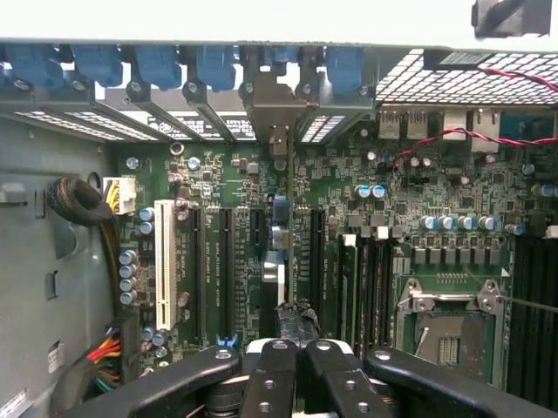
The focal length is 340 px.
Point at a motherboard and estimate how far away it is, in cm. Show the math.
Position in the image: (394, 243)
Endpoints: (121, 237), (513, 258)
Span in pixels = √((513 - 121)² + (258 - 237)²) = 393 px
Physical span ≈ 27.3 cm
Distance = focal length × physical span / span in pixels = 340 × 27.3 / 393 = 23.6 cm
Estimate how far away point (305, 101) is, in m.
0.12
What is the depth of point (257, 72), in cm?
12.1
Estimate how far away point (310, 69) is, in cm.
12.2
